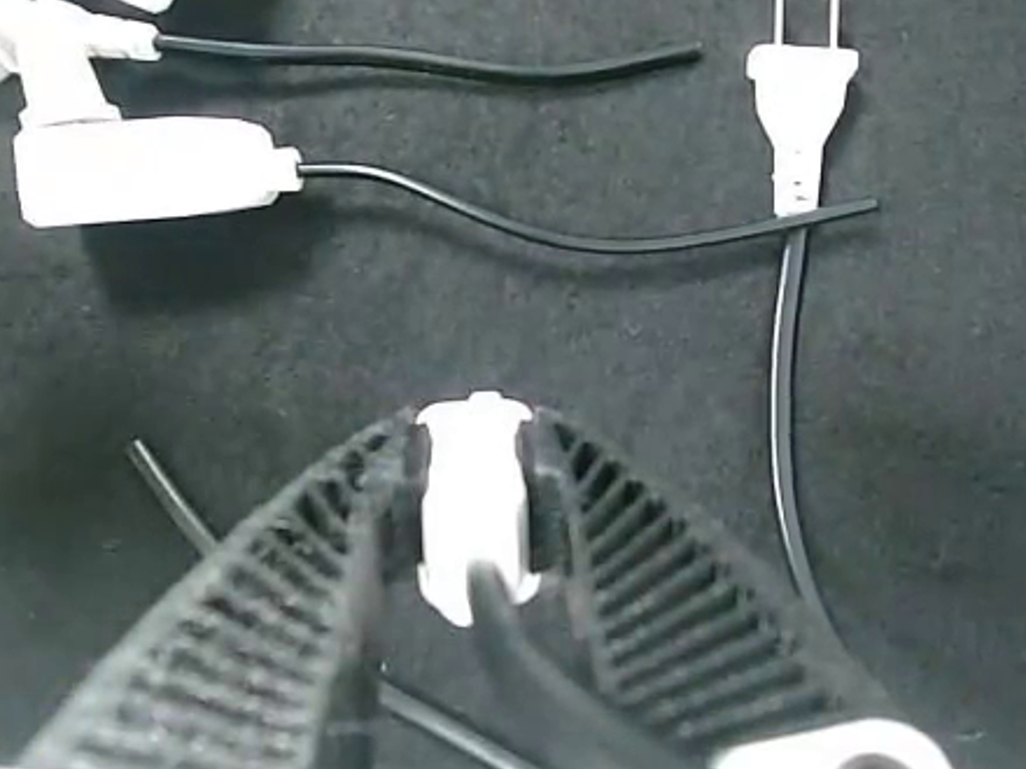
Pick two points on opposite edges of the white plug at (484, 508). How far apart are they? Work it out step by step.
Physical size ≈ 1.2 cm
Endpoints: (420, 512), (527, 507)
Size in the image = √((527 - 420)² + (512 - 507)²) = 107 px
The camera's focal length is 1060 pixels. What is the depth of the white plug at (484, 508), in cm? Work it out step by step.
Depth = focal length · physical size / size in the image = 1060 · 1.2 / 107 = 11.9 cm
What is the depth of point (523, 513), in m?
0.119
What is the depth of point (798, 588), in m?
0.214
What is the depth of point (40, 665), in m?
0.223
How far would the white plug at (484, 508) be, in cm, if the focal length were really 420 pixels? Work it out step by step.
Depth = focal length · physical size / size in the image = 420 · 1.2 / 107 = 4.7 cm
